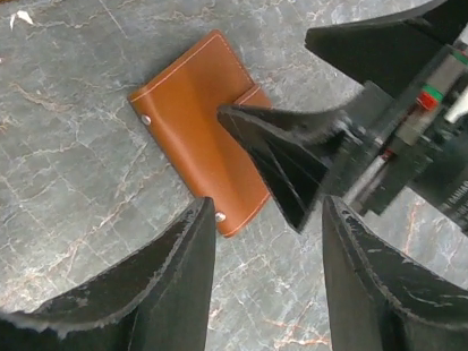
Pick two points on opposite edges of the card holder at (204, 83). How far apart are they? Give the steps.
Actual size ≈ 10.2 cm
Edges: (172, 65), (268, 198)
Apparent size = √((268 − 172)² + (198 − 65)²) = 164 px
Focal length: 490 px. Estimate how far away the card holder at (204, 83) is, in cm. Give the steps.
Depth = focal length × actual size / apparent size = 490 × 10.2 / 164 = 30.5 cm
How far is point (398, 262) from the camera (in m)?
0.09
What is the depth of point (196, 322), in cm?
10.5
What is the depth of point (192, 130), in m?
0.28
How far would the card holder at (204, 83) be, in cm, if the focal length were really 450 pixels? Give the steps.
Depth = focal length × actual size / apparent size = 450 × 10.2 / 164 = 28.0 cm
